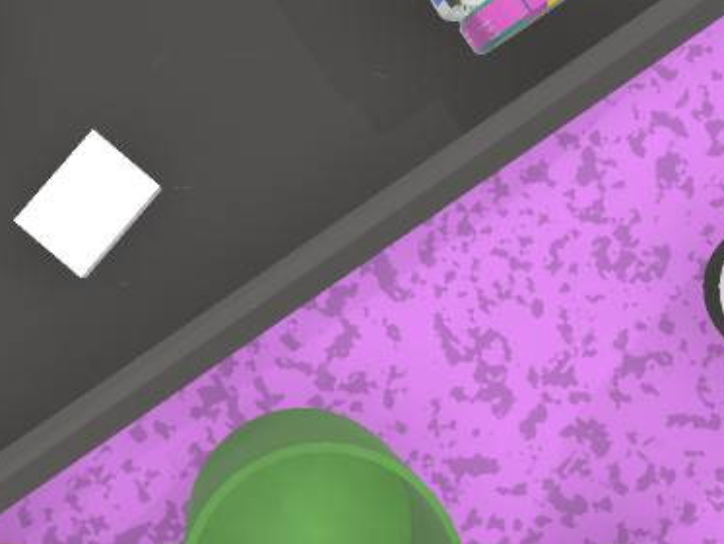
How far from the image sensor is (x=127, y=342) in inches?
17.06

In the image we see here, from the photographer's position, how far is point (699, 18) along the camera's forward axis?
236mm

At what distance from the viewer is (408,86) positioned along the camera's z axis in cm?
44.8

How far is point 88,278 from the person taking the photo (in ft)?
1.415

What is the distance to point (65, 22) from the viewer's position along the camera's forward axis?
1.411 feet

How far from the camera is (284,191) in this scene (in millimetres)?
442

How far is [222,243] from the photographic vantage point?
43.8cm
